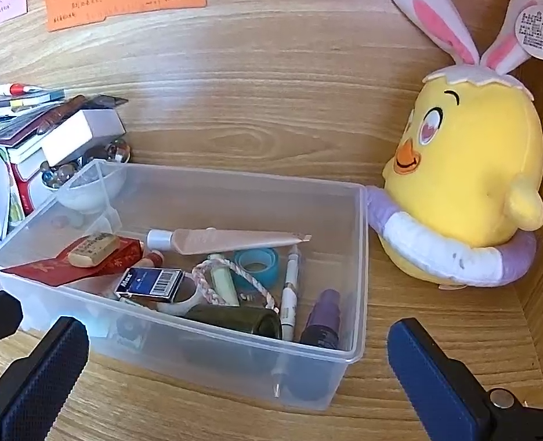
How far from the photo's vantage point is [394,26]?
290 mm

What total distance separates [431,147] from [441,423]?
20.1cm

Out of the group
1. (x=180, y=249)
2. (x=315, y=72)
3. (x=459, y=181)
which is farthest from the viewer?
(x=315, y=72)

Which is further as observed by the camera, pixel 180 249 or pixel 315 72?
pixel 315 72

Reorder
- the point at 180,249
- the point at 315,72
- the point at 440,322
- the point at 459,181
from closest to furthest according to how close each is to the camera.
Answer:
the point at 459,181
the point at 440,322
the point at 180,249
the point at 315,72

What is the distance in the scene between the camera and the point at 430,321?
25.7 cm

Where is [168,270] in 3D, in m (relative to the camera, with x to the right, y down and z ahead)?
(-0.075, 0.037, 0.253)

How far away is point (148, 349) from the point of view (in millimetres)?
199

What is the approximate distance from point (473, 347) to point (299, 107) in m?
0.28

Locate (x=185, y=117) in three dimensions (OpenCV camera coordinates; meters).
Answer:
(-0.094, -0.115, 0.379)

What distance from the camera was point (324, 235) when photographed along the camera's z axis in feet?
1.02

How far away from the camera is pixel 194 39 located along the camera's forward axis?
328 mm

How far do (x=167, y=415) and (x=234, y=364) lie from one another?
0.216 ft

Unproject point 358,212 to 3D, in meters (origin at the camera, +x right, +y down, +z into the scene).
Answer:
(0.065, -0.006, 0.262)

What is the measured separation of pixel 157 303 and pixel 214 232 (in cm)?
9.4

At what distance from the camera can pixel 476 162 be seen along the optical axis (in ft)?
0.67

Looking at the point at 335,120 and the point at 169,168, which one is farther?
the point at 335,120

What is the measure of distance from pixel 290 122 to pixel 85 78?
0.25 m

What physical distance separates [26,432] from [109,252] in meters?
0.21

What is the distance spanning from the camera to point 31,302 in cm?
20.6

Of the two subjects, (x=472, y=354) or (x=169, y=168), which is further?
(x=169, y=168)

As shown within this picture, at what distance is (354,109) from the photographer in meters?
0.35

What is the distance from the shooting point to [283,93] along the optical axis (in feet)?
1.15
